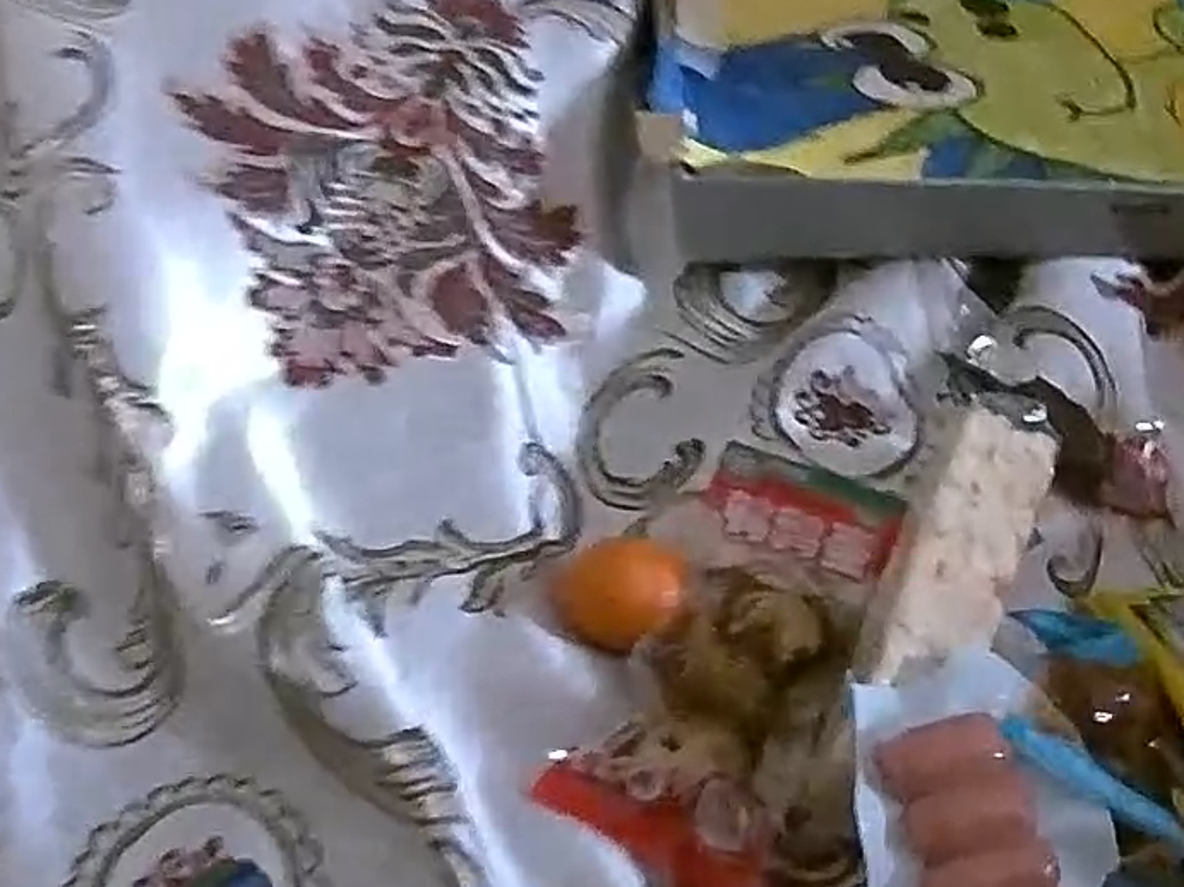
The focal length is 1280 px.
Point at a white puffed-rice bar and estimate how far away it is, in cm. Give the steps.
Pixel: (948, 577)
Edges: (904, 535), (1016, 578)
Size in the image = sqrt((1016 - 904)^2 + (578 - 535)^2) = 120 px
Actual size: about 3.3 cm
Distance from the camera = focal length * actual size / size in the image = 1280 * 3.3 / 120 = 35.2 cm
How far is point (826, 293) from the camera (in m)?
0.458
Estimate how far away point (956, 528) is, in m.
0.337
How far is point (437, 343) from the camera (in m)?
0.401
